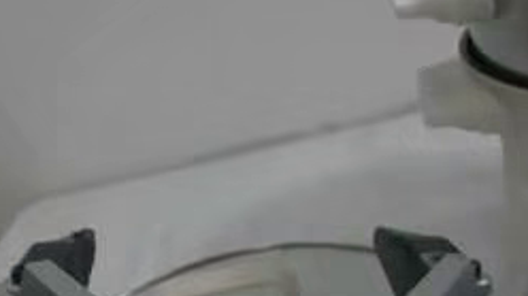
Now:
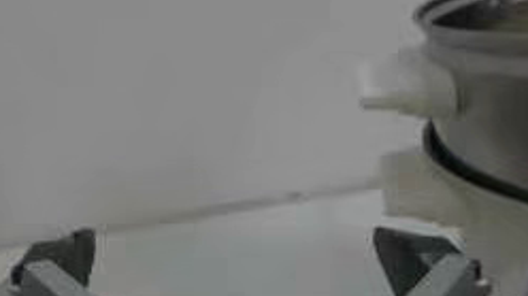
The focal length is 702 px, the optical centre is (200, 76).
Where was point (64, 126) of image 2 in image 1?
[95, 73]
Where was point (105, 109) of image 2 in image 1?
[134, 53]
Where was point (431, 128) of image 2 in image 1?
[468, 37]
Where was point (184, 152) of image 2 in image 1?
[216, 90]
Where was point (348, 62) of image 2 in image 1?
out of view
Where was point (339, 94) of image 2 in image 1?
[369, 21]
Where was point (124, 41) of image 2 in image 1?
out of view
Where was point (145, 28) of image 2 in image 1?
out of view
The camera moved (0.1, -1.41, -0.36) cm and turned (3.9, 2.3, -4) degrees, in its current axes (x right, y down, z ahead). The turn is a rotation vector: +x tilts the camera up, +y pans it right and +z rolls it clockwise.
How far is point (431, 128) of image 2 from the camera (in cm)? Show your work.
Same point in image 1: (468, 37)
Lens distortion: small
Without the rotation = (468, 37) rotated by (-3.9, -2.3, 4) degrees = (436, 103)
Shift in y = 103 - 128 = -25 px
Pixels from centre = 103 - 76 = 27 px
Depth = (focal length * move down - pixels from centre * move ahead) / shift = (702 * (-1.41) - 27 * (-0.36)) / (-25) = (-989.82 - (-9.72)) / (-25) = -980.1 / (-25) = 39.2 cm
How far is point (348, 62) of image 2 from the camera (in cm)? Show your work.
Same point in image 1: out of view, so can't triangulate
Estimated depth ~ 71.2 cm
